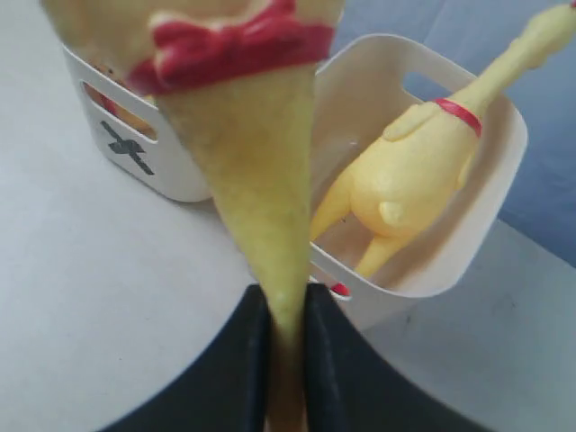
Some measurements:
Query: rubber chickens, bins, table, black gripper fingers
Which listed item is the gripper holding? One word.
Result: Chickens
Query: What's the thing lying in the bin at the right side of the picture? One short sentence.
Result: It's a yellow rubber chicken with a red band around its neck.
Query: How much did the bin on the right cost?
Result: I can't tell its price from the photo.
Query: Next: the surface at (108, 380) or the surface at (227, 165), which is closer to the camera?
Result: surface at (227, 165)
